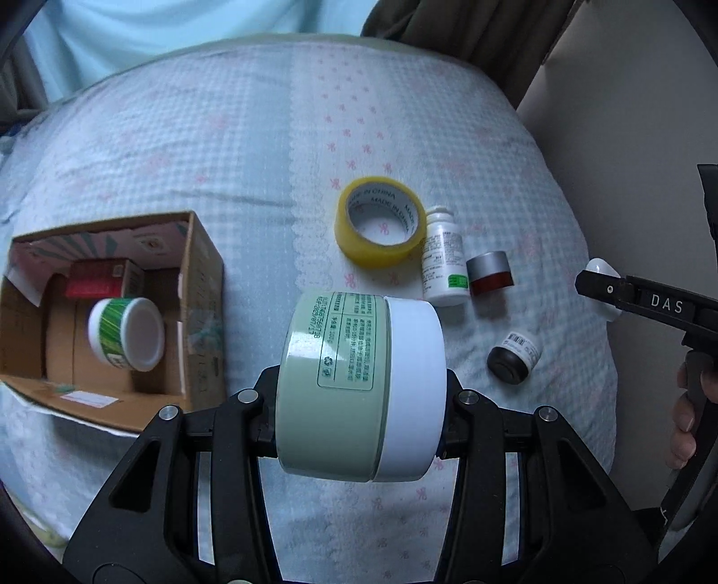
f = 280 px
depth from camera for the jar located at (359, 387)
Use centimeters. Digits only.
6.4

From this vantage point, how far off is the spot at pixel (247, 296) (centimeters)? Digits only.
25.7

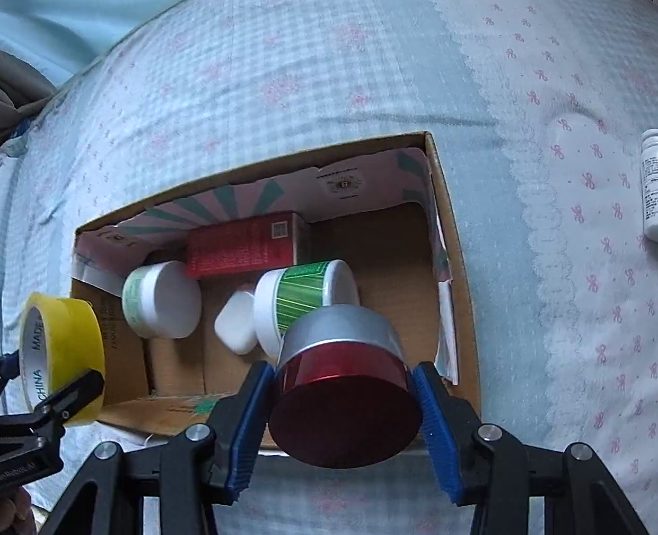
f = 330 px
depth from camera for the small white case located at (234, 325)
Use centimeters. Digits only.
25.9

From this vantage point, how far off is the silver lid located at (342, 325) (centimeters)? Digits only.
11.2

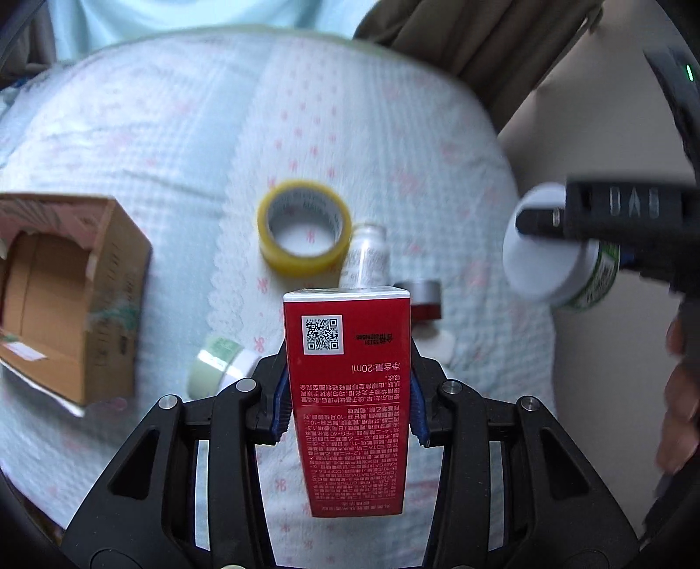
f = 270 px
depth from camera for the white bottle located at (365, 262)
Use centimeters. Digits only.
25.5

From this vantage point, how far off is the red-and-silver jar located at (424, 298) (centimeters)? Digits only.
26.0

